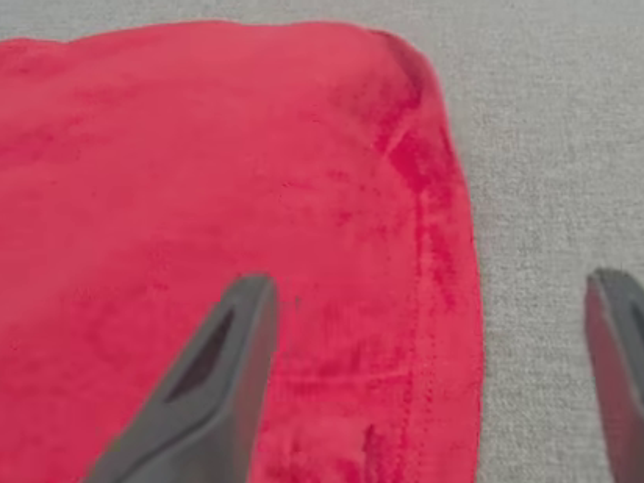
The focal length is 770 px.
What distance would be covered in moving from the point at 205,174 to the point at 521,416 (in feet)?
0.345

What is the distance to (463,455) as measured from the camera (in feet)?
0.525

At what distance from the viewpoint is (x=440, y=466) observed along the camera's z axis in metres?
0.158

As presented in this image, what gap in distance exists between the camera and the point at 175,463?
75 mm

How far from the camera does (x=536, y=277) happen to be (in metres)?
0.194

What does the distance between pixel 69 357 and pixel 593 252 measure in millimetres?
132

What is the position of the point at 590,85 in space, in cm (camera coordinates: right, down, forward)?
(9.3, -5.4, 25.8)

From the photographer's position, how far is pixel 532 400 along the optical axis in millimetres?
169

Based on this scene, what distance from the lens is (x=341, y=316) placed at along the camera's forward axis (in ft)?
0.602

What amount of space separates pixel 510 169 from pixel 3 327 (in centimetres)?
14.2

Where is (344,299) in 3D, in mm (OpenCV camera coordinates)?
(6, 14, 186)

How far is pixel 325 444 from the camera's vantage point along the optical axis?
0.152m

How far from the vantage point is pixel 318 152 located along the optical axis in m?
0.215

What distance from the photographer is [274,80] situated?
23.5cm

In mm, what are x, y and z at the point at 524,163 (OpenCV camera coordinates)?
(61, -24, 229)

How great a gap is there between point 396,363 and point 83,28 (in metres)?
0.226

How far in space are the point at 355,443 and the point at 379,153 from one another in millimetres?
97

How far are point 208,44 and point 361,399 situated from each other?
0.473 feet
